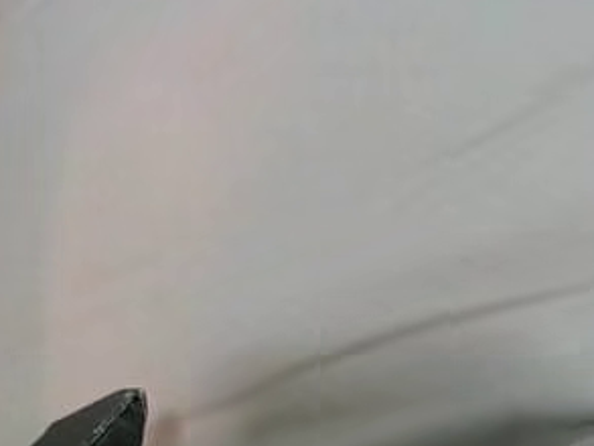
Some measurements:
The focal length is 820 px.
farther one between point (x=473, y=53) and point (x=286, y=100)	Point (x=286, y=100)
closer one (point (x=584, y=199), point (x=406, y=19))	Point (x=584, y=199)
point (x=335, y=396) z-depth	11.0cm
point-to-point distance point (x=469, y=394)–point (x=473, y=53)	5.1cm
